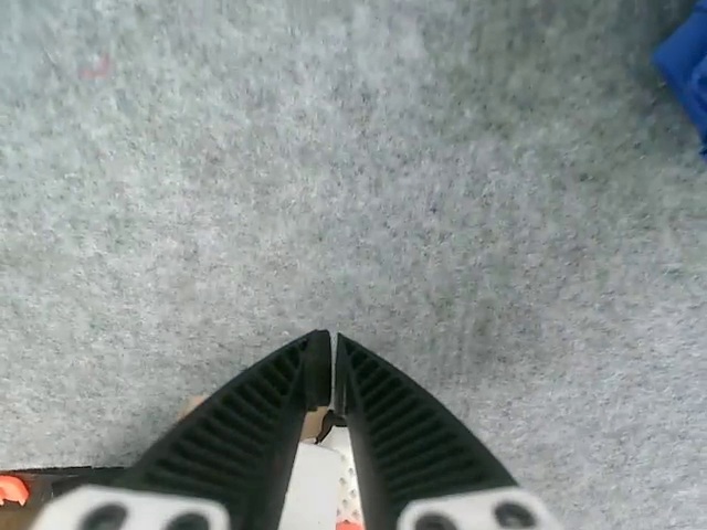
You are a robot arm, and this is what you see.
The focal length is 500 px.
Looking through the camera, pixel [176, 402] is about 10.1 in away.
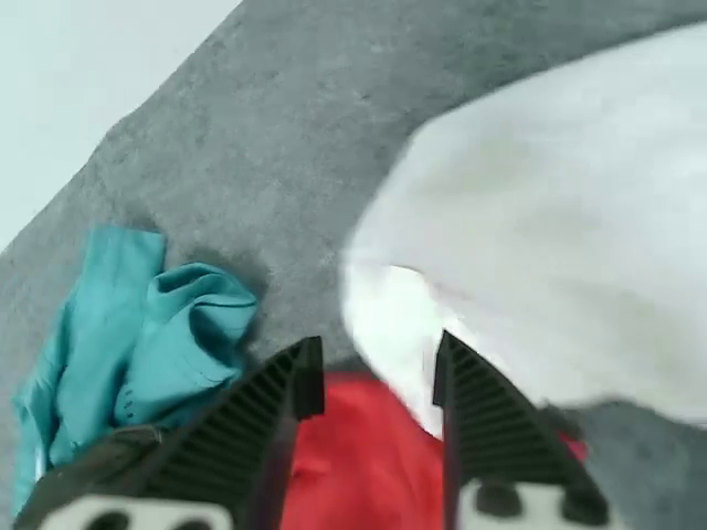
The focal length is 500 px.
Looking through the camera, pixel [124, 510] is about 2.8 in away.
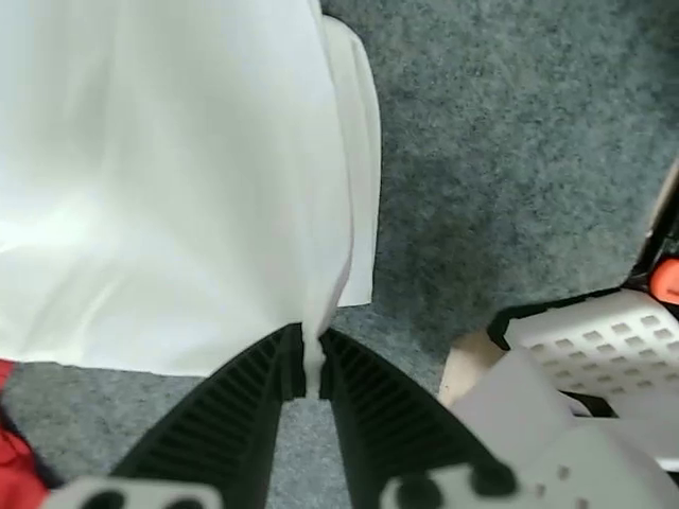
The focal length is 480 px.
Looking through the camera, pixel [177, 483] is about 3.0 in away.
